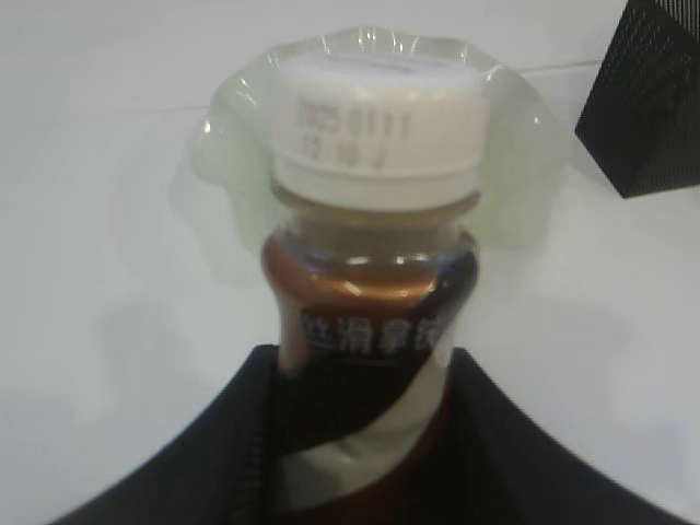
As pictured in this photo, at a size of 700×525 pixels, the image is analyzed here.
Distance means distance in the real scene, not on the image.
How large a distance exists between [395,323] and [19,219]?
0.346 m

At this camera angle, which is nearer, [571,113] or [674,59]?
[674,59]

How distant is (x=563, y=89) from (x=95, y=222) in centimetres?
36.3

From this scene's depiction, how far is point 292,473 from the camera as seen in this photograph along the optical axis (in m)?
0.091

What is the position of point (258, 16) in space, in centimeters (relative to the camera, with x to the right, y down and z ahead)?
(-8.4, -20.8, 49.5)

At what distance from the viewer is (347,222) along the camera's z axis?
2.98 inches

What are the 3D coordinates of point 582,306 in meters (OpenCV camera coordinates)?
(0.132, 0.036, 0.309)

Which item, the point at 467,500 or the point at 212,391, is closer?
the point at 467,500

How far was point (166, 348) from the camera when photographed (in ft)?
0.958

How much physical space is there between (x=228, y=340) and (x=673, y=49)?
292 mm

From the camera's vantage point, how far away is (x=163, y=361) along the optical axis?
0.287m

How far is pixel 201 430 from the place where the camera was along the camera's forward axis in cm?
8.4

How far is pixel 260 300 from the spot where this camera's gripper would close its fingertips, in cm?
19.8

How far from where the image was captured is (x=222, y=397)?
95mm

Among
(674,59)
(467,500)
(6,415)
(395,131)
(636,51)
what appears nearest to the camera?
(395,131)

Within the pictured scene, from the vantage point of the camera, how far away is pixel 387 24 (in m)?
0.489

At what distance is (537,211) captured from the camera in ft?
1.157

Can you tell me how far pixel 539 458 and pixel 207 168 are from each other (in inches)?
10.28

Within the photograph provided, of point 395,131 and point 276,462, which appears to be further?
point 276,462

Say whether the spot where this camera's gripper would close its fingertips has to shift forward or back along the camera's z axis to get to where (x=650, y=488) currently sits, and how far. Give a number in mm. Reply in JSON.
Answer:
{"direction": "forward", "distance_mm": 128}

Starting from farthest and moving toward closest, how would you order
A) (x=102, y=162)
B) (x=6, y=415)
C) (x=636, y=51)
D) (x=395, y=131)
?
(x=102, y=162)
(x=636, y=51)
(x=6, y=415)
(x=395, y=131)

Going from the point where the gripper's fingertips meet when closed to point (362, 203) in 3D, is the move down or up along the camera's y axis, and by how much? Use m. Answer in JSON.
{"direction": "up", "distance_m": 0.037}

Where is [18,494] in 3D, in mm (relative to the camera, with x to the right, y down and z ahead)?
(-151, 114, 246)

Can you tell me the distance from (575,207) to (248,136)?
219mm

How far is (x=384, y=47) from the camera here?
384 mm

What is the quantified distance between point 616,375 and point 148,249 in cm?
27.5

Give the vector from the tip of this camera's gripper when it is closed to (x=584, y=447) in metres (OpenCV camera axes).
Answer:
(0.110, 0.066, 0.140)
